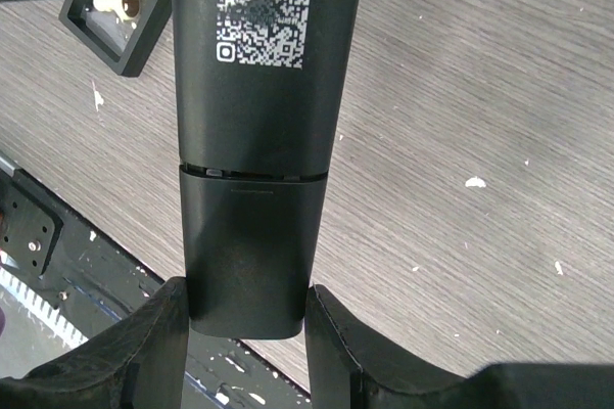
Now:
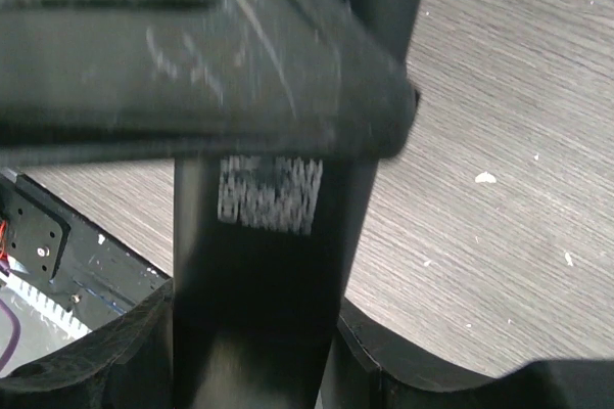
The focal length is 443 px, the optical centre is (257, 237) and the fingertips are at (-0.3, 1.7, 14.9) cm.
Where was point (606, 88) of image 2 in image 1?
[596, 94]
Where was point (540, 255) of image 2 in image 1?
[530, 263]
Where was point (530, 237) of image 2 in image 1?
[520, 244]
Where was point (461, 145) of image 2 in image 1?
[451, 148]
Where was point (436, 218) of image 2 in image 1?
[425, 222]
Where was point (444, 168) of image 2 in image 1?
[435, 171]
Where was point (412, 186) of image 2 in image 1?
[401, 189]
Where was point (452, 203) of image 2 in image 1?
[441, 208]
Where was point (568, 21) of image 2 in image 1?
[558, 27]
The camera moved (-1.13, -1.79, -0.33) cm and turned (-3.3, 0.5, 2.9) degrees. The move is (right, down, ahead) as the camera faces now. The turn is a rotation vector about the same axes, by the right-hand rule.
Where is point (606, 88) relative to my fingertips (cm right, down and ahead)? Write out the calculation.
Match in image 1: (596, 94)
Lens distortion: small
Without the rotation = (596, 94) rotated by (3.3, -0.5, -2.9) degrees = (589, 49)
Parallax in y = 49 - 88 = -39 px
Pixels from centre = 49 - 237 = -188 px
Depth = (focal length · move down - pixels from centre · move ahead) / parallax = (443 · (-1.79) - (-188) · (-0.33)) / (-39) = (-792.97 - 62.04) / (-39) = -855.01 / (-39) = 21.9 cm
Right of the camera ≈ 17.5 cm
Down from the camera ≈ -7.5 cm
From the fingertips = (right, down, depth) - fingertips = (17.5, -7.5, 21.9) - (-0.3, 1.7, 14.9) = (17.8, -9.2, 7.0) cm
Between the fingers? no
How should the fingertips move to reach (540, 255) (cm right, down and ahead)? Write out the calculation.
Match in image 1: (530, 263)
Lens distortion: small
Without the rotation = (530, 263) rotated by (3.3, -0.5, -2.9) degrees = (525, 224)
Parallax in y = 224 - 255 = -31 px
Pixels from centre = 224 - 237 = -13 px
Depth = (focal length · move down - pixels from centre · move ahead) / parallax = (443 · (-1.79) - (-13) · (-0.33)) / (-31) = (-792.97 - 4.29) / (-31) = -797.26 / (-31) = 25.7 cm
Right of the camera ≈ 16.6 cm
Down from the camera ≈ 1.1 cm
From the fingertips = (right, down, depth) - fingertips = (16.6, 1.1, 25.7) - (-0.3, 1.7, 14.9) = (16.9, -0.6, 10.8) cm
Between the fingers? no
